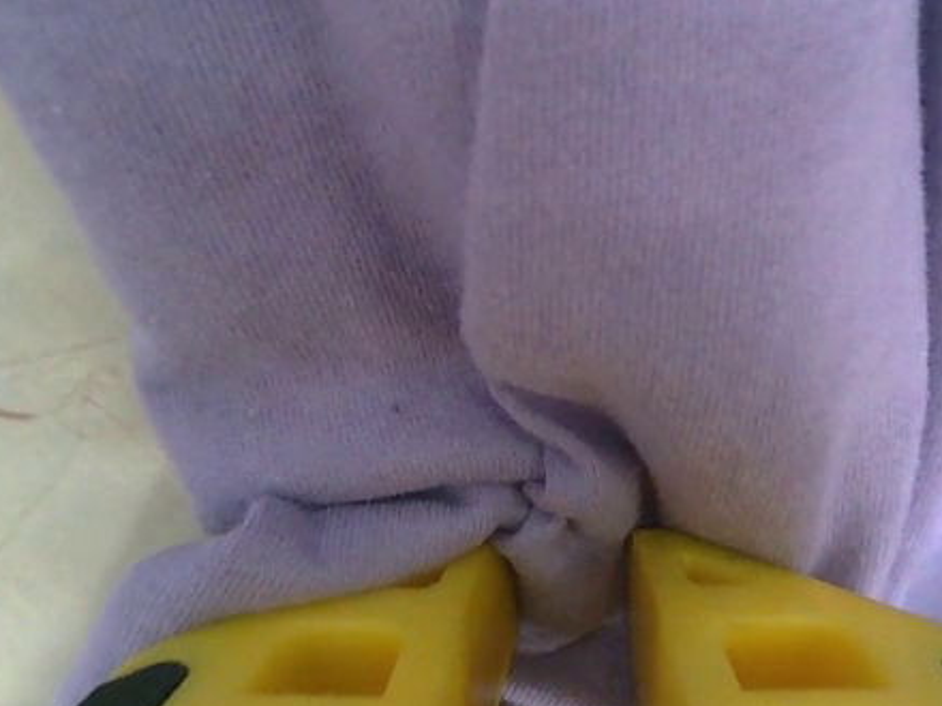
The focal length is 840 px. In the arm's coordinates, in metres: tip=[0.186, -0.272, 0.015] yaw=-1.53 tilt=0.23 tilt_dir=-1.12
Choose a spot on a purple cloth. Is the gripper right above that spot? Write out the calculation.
Purple cloth: at (726, 148)
Spot straight below the gripper: (562, 575)
Gap right in the picture ≈ 0.009 m
Gap up in the picture ≈ 0.052 m
Picture right, in the arm's axes = (cos(yaw), sin(yaw)) = (cos(-1.53), sin(-1.53)) = (0.041, -0.999)
Picture up, in the arm's axes = (-sin(yaw), cos(yaw)) = (0.999, 0.041)
Move = gap right × picture right + gap up × picture up = 0.009 × (0.041, -0.999) + 0.052 × (0.999, 0.041) = (0.052, -0.007) m
New position = tip + move = (0.186, -0.272) + (0.052, -0.007) = (0.238, -0.279) m
Distance to move = √(0.052² + (-0.007)²) = 0.052 m
Lined up (within 0.02 m)? 0.052 ≥ 0.02, so no
